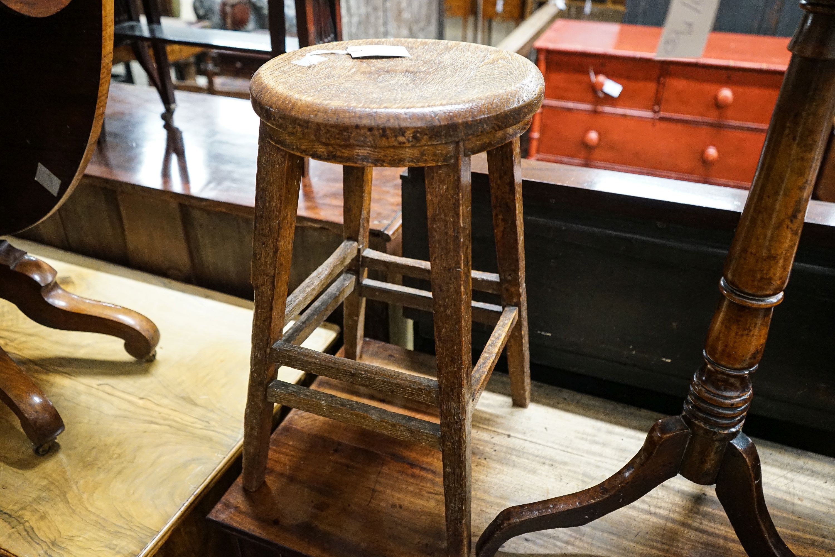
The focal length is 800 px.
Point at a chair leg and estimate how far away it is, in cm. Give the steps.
Location: (268, 291)
Edges: (253, 489), (263, 124)
Size in the image = sqrt((263 - 253)**2 + (489 - 124)**2) = 365 px
Actual size ~ 45.3 cm
Distance = focal length * actual size / size in the image = 800 * 45.3 / 365 = 99.3 cm
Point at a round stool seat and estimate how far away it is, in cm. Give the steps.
Location: (397, 101)
Edges: (255, 109), (540, 96)
Size in the image = sqrt((540 - 255)**2 + (109 - 96)**2) = 285 px
Actual size ~ 31.8 cm
Distance = focal length * actual size / size in the image = 800 * 31.8 / 285 = 89.3 cm
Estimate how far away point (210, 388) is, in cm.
128.4
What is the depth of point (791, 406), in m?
1.176
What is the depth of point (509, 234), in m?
1.071
